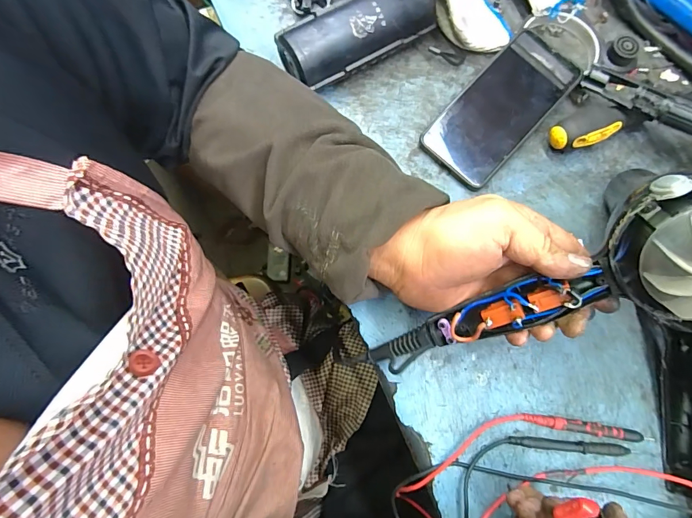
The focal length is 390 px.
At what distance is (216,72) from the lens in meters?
0.30

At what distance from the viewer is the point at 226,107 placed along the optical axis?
0.29 meters

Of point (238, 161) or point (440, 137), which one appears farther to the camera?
point (440, 137)

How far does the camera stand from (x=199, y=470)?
28.2 centimetres

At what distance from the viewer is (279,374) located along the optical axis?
382 millimetres

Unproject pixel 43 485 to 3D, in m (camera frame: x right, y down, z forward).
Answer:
(-0.121, 0.092, 0.168)

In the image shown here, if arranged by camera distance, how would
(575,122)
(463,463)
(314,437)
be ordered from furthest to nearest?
(314,437)
(575,122)
(463,463)

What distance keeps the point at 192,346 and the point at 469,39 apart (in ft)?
1.23

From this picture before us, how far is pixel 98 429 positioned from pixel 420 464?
227 mm

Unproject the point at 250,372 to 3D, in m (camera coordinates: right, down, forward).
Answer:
(-0.083, 0.101, 0.356)

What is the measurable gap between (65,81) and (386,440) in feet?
1.46

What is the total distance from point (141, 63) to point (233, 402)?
0.25m

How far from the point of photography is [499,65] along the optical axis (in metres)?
0.37

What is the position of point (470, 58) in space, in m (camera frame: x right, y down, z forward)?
(0.131, -0.209, 0.400)

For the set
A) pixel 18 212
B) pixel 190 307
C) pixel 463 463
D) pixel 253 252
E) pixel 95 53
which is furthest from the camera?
pixel 253 252

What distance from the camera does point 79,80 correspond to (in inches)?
8.58

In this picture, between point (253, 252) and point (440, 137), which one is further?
point (253, 252)

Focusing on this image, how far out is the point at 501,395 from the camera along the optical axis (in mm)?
321

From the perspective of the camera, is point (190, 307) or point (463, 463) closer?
point (190, 307)

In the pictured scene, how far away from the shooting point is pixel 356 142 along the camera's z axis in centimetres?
29.2

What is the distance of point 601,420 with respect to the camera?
315 mm

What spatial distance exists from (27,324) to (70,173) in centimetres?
7.4

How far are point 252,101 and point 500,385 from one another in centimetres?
30.0
